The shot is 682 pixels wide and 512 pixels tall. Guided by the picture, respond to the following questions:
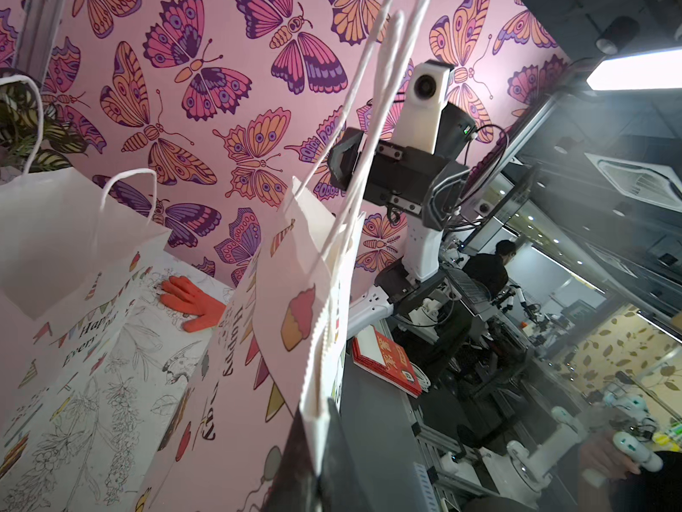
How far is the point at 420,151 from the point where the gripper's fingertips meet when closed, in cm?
28.1

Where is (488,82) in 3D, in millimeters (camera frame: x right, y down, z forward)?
(338, -378, 687)

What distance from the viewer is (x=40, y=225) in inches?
12.57

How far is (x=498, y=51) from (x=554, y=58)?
0.430ft

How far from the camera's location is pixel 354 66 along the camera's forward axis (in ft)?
2.098

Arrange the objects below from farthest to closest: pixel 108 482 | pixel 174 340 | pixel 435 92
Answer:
pixel 174 340 > pixel 108 482 > pixel 435 92

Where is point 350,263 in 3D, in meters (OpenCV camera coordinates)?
(0.003, 0.003, 0.126)

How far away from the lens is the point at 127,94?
60.0cm

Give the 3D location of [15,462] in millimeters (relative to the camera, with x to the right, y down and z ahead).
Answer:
(-384, 229, 313)

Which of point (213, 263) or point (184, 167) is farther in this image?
point (213, 263)

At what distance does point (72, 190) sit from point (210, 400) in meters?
0.359

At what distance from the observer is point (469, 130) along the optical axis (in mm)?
361

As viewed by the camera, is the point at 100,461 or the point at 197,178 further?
the point at 197,178

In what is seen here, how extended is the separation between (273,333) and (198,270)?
0.725 metres

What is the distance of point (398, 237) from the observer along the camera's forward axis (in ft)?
2.787

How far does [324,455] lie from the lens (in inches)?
2.74

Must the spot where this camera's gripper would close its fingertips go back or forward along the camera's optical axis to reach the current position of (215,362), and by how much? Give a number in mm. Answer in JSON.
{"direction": "forward", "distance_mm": 64}

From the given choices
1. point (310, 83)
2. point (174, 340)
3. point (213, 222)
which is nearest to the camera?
point (174, 340)

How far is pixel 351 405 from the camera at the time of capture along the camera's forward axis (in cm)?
75.4

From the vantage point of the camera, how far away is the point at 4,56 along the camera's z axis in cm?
49.9

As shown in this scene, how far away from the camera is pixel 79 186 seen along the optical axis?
33.4 centimetres

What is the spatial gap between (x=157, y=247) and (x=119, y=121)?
0.462 metres

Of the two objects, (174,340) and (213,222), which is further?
(213,222)

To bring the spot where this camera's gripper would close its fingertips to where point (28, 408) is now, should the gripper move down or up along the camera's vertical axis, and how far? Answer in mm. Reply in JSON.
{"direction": "down", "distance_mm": 90}

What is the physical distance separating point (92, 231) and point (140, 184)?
1.348 ft

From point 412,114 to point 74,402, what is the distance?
1.891 ft

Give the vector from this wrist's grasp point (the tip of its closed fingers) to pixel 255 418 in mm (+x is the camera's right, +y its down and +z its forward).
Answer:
(-24, 6, 7)
